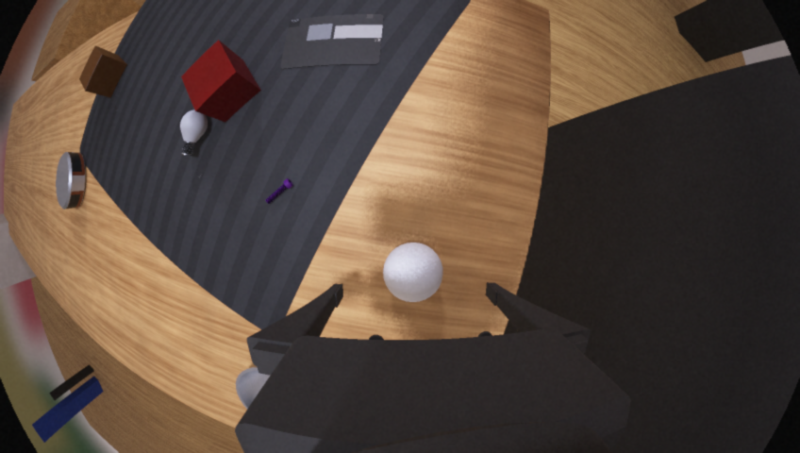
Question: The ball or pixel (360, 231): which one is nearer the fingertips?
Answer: the ball

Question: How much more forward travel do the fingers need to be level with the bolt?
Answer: ~43 mm

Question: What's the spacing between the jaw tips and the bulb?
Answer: ~222 mm

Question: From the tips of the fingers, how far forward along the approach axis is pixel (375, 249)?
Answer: ~52 mm

